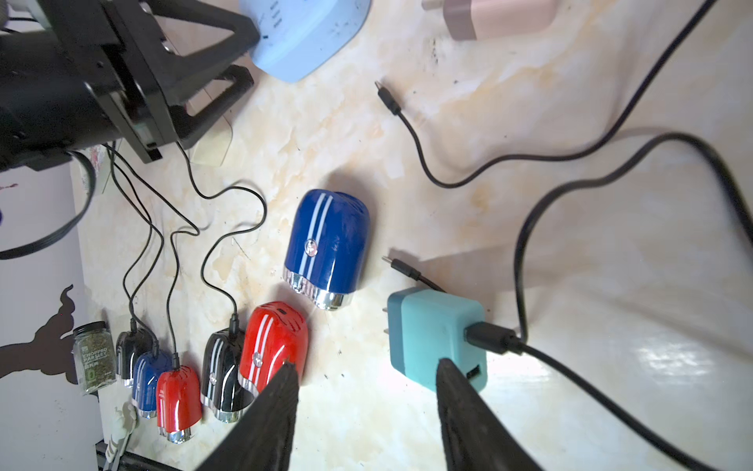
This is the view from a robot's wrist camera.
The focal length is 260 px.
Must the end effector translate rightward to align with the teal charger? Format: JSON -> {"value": true}
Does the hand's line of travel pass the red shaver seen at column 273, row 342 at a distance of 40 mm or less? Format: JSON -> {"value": false}
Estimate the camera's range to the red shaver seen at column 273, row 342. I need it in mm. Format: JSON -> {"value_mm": 197}
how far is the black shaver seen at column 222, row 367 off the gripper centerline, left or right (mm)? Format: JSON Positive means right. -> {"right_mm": -130}
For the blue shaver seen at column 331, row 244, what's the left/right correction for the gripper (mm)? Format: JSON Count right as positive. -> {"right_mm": -23}
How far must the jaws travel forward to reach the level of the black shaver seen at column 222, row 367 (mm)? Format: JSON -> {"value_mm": 95}
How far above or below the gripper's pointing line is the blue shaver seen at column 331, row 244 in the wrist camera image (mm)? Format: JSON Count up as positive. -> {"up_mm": 6}
